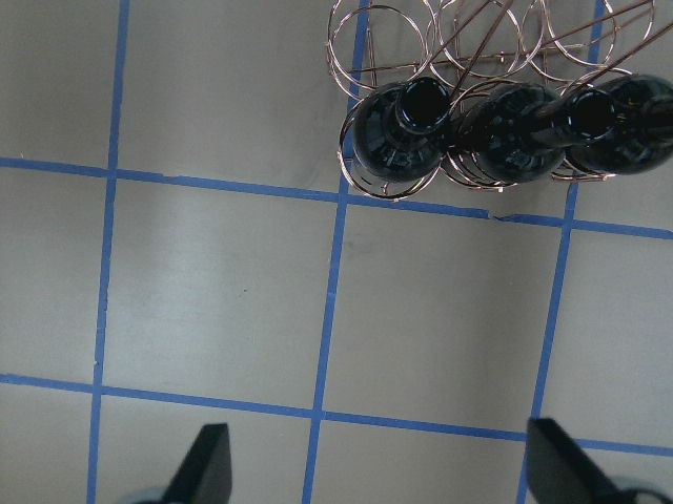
Ignoring sideways offset, the bottle at <638, 144> is ahead of the fingertips along the tool axis by 176 millimetres.
For the TCP to aim directly at the bottle at <638, 144>, the required in-plane correction is 189 millimetres right and 115 millimetres up.
